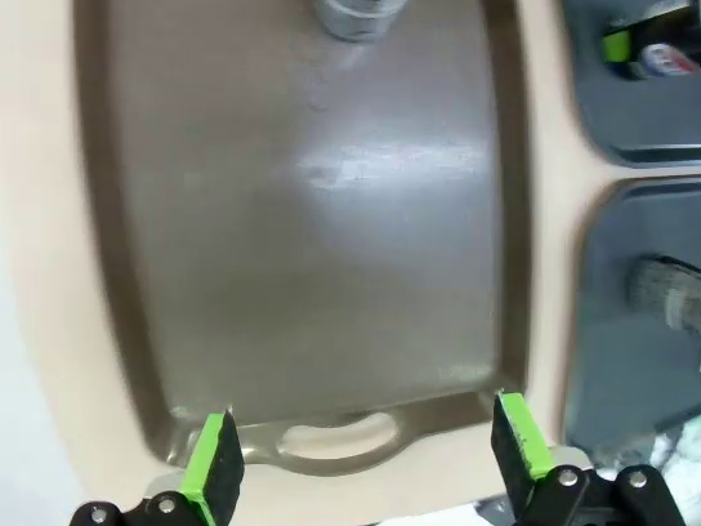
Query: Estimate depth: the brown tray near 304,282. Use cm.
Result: Maybe 31.2 centimetres.
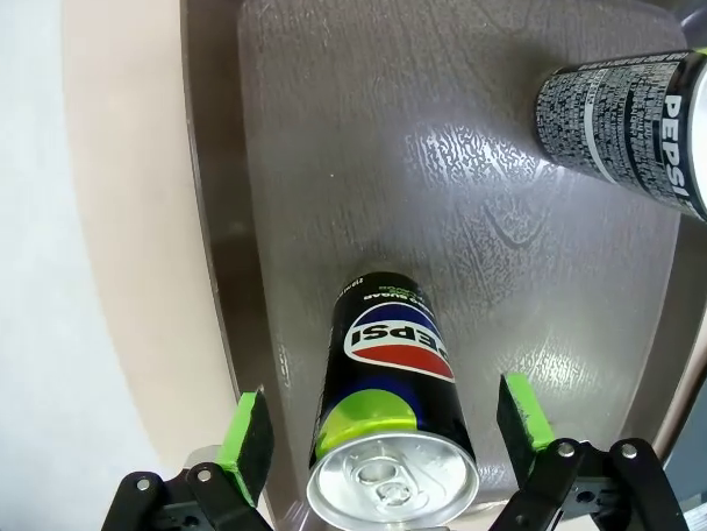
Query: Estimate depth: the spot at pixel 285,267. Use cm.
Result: Maybe 21.6 centimetres.
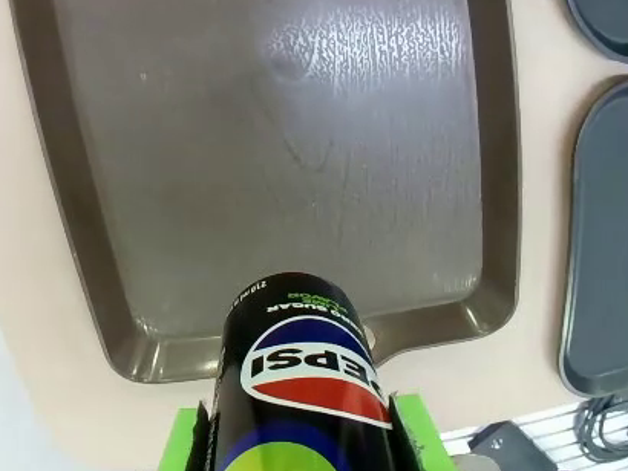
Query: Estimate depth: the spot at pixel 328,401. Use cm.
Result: Maybe 12.9 centimetres.
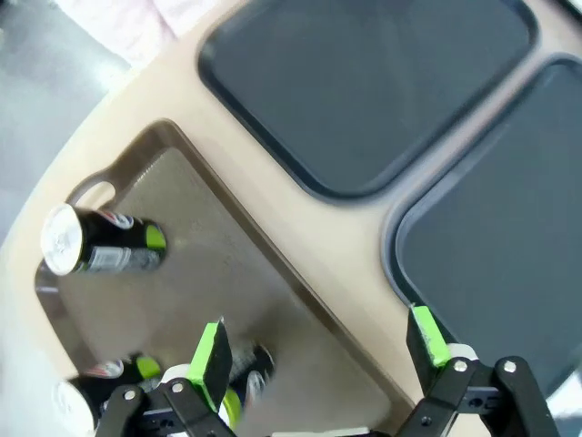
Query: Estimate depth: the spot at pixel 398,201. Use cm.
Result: Maybe 27.7 centimetres.
